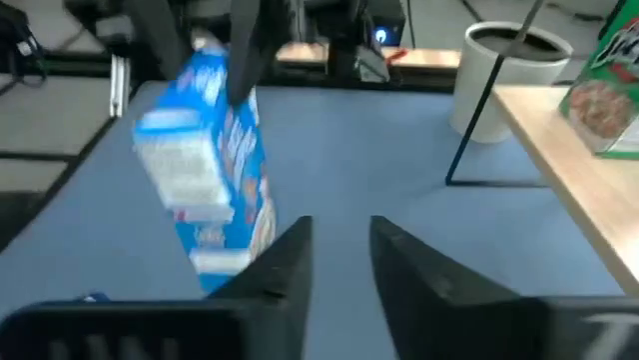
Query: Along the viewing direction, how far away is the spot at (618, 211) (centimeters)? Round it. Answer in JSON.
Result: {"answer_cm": 22}
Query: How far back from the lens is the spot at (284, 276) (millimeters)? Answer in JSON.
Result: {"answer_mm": 67}
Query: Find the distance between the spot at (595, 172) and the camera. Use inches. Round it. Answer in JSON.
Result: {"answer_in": 10}
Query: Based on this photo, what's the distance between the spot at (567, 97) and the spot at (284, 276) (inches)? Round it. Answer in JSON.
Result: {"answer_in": 13}
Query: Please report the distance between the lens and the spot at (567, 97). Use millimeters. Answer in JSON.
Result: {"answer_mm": 292}
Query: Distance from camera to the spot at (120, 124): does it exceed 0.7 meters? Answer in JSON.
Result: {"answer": false}
